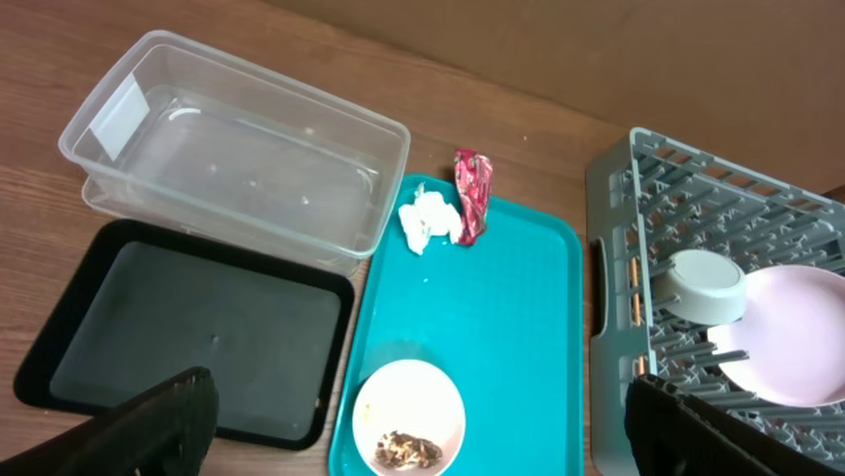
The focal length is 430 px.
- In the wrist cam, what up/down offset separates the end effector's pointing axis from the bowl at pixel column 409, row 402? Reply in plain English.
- Looks like 304 millimetres down.
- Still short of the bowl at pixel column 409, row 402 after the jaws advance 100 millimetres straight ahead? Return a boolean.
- True
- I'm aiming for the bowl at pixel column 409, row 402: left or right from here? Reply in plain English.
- Should be left.
